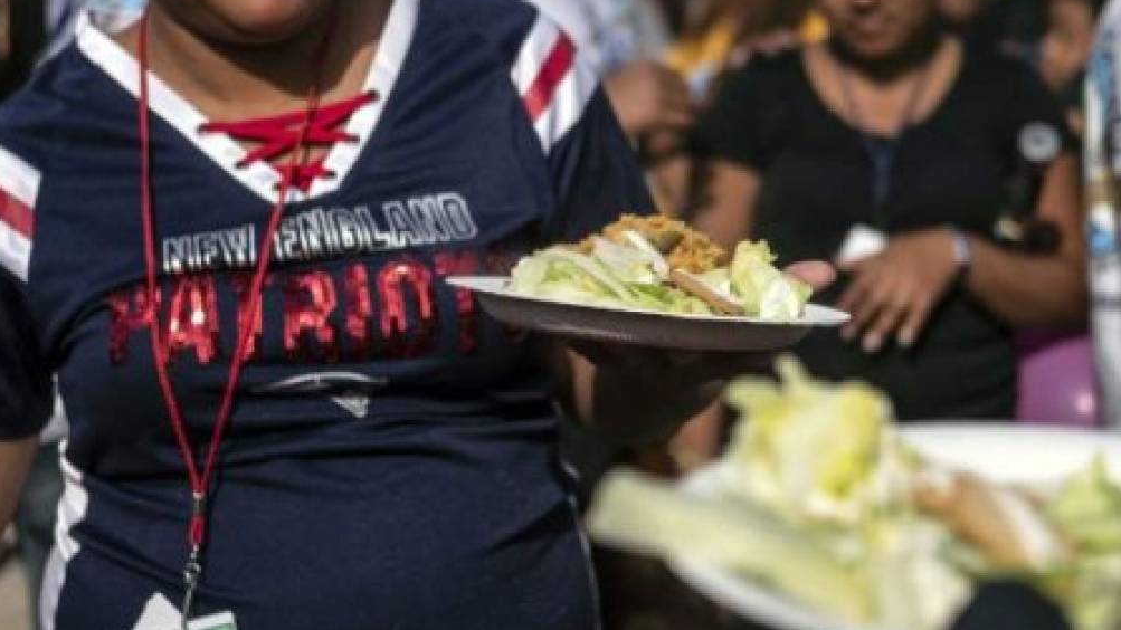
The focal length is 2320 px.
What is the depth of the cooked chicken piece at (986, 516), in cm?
164.1
